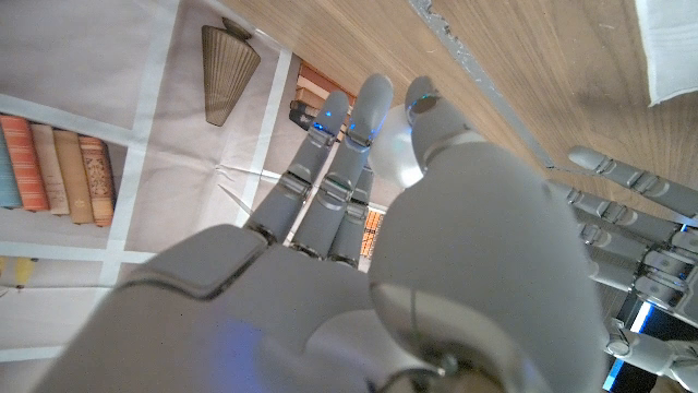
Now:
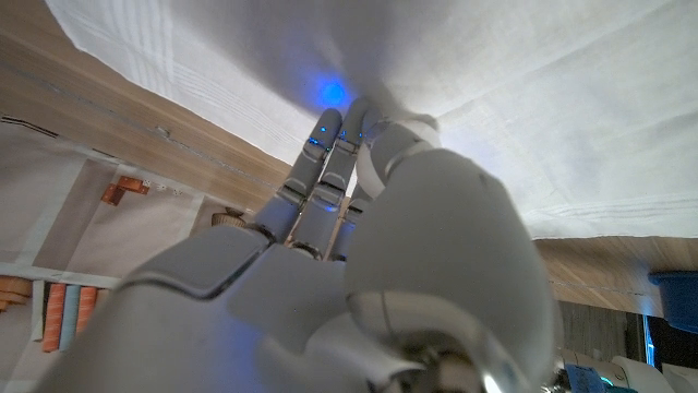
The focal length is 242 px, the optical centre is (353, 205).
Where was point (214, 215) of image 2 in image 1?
[205, 28]
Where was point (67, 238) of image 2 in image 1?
out of view
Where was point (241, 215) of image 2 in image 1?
[250, 38]
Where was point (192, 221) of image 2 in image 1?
[168, 30]
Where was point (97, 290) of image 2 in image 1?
[30, 125]
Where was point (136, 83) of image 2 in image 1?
out of view
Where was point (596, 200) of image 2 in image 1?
out of view
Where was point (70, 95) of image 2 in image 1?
out of view
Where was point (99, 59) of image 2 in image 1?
out of view
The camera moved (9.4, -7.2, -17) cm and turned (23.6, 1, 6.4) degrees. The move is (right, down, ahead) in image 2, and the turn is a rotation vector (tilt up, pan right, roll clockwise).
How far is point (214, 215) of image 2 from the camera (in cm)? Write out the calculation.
Same point in image 1: (205, 28)
Lens distortion: small, but non-square pixels can throw off triangulation
Estimated depth ~ 55.2 cm
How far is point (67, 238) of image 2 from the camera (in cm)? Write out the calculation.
Same point in image 1: out of view, so can't triangulate
Estimated depth ~ 42.8 cm
